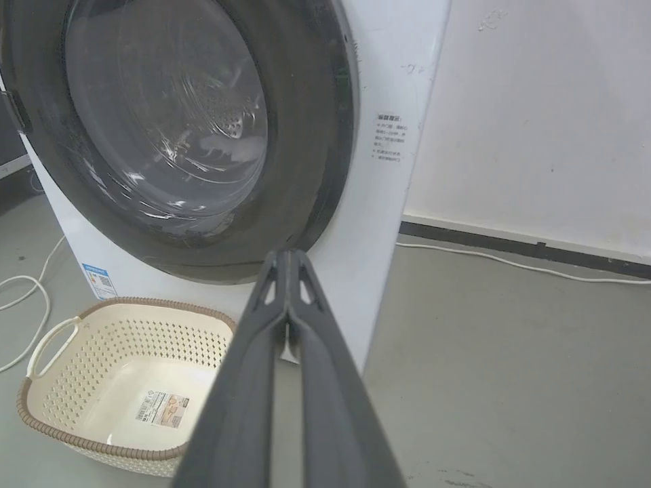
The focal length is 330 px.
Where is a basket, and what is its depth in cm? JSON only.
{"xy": [113, 398], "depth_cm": 60.3}
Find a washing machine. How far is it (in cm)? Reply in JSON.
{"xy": [218, 116], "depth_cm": 42.7}
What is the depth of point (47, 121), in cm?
46.7
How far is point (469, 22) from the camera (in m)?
0.659
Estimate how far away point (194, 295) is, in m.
0.615
